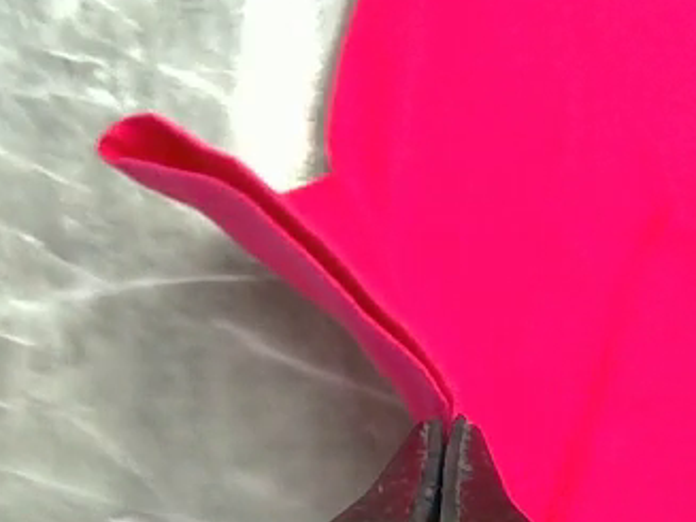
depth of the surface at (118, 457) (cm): 32.5
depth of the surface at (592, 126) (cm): 38.4
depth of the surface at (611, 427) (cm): 37.9
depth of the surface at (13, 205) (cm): 32.0
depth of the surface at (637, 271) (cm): 38.7
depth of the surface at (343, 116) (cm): 35.2
